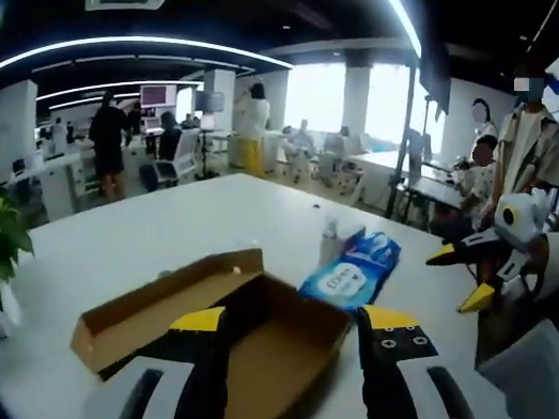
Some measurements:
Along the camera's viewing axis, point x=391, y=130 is 3.96 m out.
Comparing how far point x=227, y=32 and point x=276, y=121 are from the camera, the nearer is point x=227, y=32.
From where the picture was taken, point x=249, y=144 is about 3.51 m away.
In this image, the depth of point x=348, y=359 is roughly 0.27 m.
